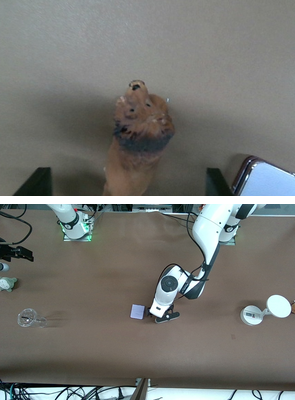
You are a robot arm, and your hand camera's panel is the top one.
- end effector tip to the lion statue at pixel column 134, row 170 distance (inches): 0.8
